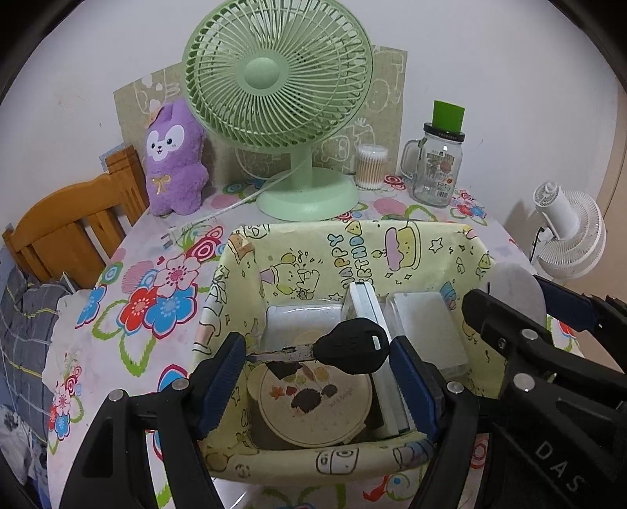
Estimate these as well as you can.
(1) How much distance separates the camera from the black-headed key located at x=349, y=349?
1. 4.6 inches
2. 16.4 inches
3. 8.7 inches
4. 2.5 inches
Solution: 1
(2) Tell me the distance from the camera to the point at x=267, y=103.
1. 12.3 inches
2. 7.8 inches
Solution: 2
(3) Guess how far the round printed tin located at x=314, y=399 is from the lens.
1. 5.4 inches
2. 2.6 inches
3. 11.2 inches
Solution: 1
